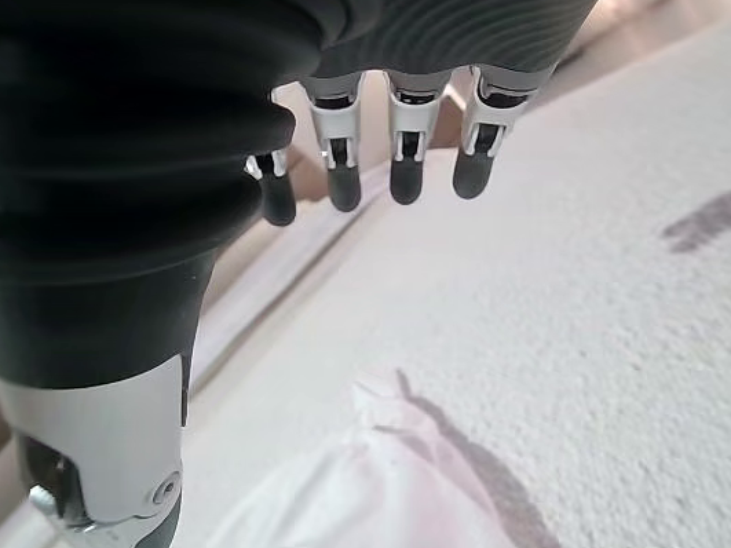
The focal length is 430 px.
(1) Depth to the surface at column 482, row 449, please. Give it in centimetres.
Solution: 23.5cm
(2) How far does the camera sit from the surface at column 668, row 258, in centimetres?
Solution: 24.2cm
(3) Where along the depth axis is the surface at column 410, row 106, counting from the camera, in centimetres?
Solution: 14.4cm
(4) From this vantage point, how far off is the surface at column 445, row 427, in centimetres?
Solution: 26.5cm
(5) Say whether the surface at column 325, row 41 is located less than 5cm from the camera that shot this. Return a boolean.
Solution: false
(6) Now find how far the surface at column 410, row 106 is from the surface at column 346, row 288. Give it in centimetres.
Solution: 44.8cm
